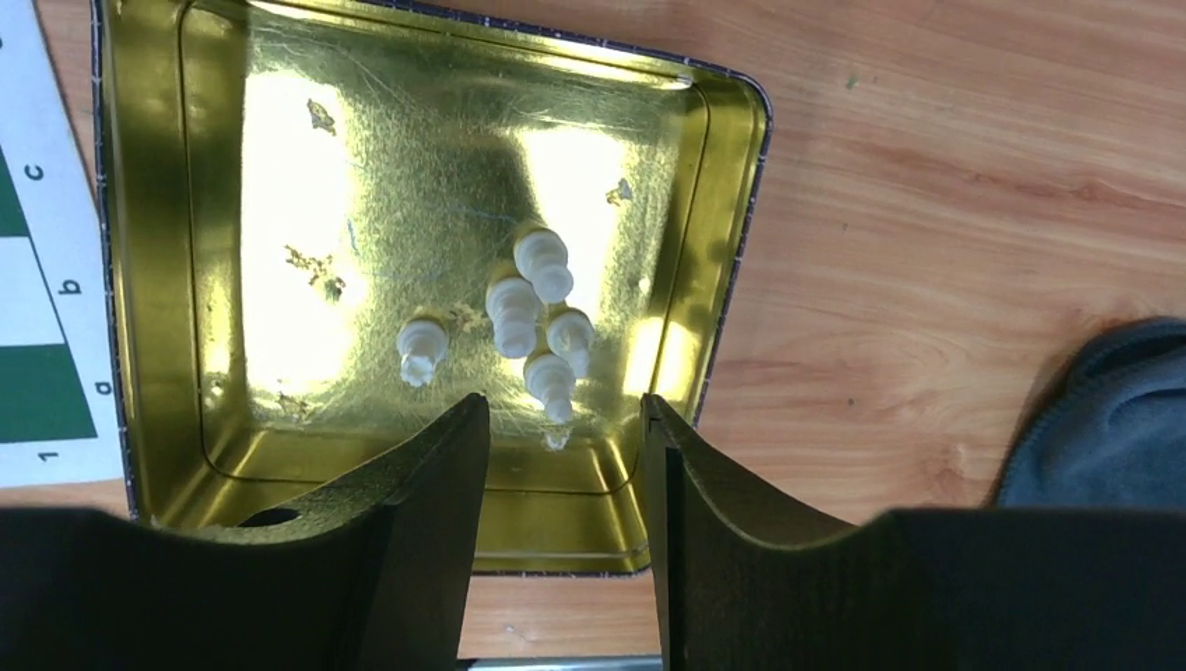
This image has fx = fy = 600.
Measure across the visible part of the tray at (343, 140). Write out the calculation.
Actual size ≈ 17.0 cm
Edge pixels: (110, 239), (719, 326)
Size in pixels = √((719 - 110)² + (326 - 239)²) = 615 px
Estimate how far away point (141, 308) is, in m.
0.169
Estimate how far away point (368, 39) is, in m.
0.186
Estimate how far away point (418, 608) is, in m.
0.085
